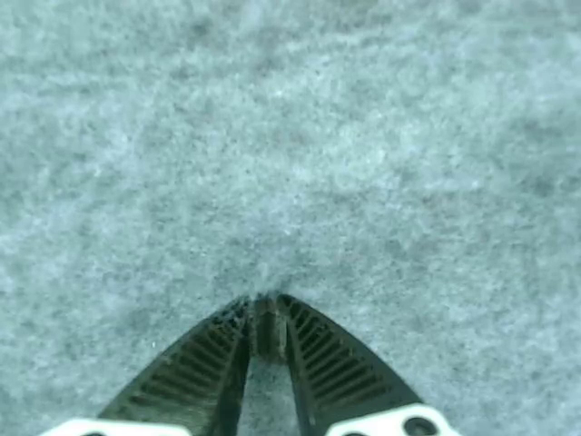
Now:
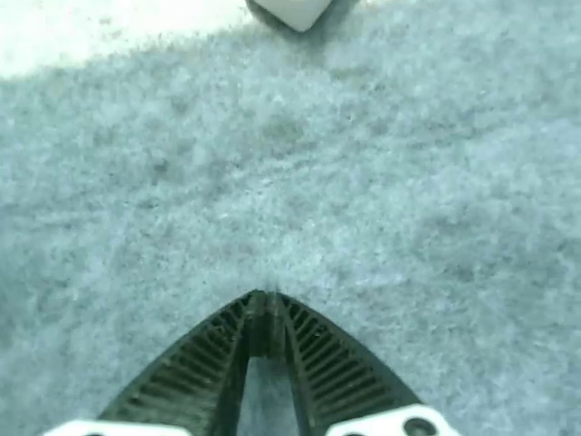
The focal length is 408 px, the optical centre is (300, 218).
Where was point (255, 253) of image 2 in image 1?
[308, 143]
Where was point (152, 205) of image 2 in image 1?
[187, 75]
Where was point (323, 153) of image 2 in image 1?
[398, 30]
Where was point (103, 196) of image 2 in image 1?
[129, 58]
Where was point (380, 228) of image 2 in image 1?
[458, 126]
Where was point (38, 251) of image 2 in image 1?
[49, 117]
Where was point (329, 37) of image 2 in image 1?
out of view
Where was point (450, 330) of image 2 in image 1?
[513, 246]
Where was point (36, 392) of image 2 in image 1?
[49, 277]
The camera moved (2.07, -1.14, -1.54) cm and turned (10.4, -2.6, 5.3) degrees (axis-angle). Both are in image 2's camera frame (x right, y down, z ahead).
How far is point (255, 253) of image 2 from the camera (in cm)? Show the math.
Match in image 1: (308, 143)
Lens distortion: small
With the camera's turn undone = (308, 143) rotated by (-10.4, 2.6, -5.3) degrees = (323, 216)
Disparity in x = 323 - 255 = 68 px
Pixels from centre = 323 - 300 = 23 px
Depth = (focal length · move right - pixels from centre · move ahead) / disparity = (408 · 2.07 - 23 · (-1.54)) / 68 = (844.56 - (-35.42)) / 68 = 879.98 / 68 = 12.9 cm
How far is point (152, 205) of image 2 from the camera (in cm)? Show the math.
Match in image 1: (187, 75)
Lens distortion: small
With the camera's turn undone = (187, 75) rotated by (-10.4, 2.6, -5.3) degrees = (202, 164)
Disparity in x = 202 - 152 = 50 px
Pixels from centre = 202 - 300 = -98 px
Depth = (focal length · move right - pixels from centre · move ahead) / disparity = (408 · 2.07 - (-98) · (-1.54)) / 50 = (844.56 - 150.92) / 50 = 693.64 / 50 = 13.9 cm
